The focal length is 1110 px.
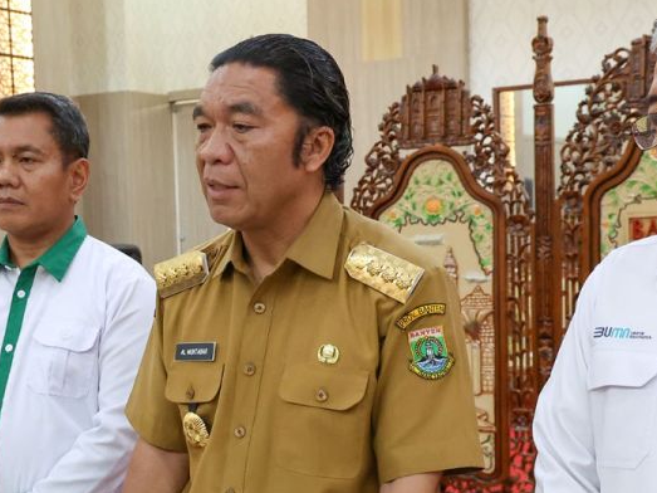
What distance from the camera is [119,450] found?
2.00 meters

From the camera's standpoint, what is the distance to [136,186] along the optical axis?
9863mm

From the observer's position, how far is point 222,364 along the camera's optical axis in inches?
64.2

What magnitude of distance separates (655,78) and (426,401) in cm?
52

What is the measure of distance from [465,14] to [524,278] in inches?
149

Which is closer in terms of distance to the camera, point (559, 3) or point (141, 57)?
point (559, 3)

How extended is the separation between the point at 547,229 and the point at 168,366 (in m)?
2.96

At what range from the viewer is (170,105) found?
10.2 metres

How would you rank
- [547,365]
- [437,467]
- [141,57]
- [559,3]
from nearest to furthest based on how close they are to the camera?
[437,467] → [547,365] → [559,3] → [141,57]

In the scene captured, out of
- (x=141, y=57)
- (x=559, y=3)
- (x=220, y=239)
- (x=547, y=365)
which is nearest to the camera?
(x=220, y=239)

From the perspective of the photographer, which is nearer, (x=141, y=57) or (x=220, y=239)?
(x=220, y=239)

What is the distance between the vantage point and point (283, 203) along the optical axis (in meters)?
1.62

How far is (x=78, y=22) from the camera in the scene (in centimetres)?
996

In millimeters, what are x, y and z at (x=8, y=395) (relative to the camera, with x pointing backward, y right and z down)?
(-2083, -619, 287)

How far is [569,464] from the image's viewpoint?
1565 mm

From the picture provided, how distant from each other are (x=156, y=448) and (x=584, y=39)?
635cm

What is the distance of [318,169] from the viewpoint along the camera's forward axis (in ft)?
5.42

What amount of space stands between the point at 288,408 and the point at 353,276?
21cm

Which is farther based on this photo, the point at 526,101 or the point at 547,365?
the point at 526,101

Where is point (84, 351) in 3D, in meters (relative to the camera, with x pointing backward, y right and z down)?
(-2.10, -0.47, 0.20)

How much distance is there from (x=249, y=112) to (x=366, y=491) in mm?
564

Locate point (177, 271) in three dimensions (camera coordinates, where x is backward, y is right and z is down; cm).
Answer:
(-177, -24, 4)

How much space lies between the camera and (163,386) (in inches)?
68.0
